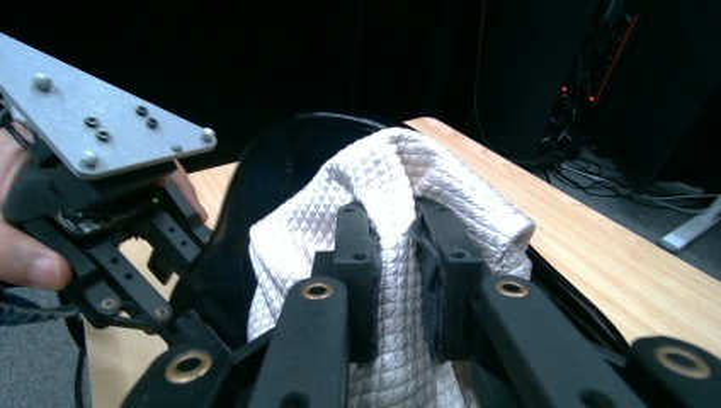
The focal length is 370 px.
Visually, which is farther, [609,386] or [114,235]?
[114,235]

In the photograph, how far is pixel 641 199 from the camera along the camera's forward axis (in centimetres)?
169.4

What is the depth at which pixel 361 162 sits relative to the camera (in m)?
0.10

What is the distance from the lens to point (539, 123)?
1591mm

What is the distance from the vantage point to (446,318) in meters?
0.08

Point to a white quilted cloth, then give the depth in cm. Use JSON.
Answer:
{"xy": [391, 196], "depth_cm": 9.9}

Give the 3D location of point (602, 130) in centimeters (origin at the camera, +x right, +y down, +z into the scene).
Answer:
(122.6, -37.8, 184.1)

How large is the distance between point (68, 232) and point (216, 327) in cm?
8.2

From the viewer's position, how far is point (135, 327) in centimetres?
17.8

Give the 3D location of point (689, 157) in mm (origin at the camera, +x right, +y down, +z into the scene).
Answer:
(1495, -217, 1656)

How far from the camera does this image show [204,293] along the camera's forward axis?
0.18 metres

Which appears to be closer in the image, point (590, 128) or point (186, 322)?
point (186, 322)

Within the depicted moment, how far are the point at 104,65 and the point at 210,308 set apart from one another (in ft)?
3.50

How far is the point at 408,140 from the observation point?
10.5 cm

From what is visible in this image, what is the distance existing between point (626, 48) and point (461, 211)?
6.858ft

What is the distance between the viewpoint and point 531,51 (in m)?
1.46

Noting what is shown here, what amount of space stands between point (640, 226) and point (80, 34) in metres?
2.04

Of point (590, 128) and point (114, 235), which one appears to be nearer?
point (114, 235)
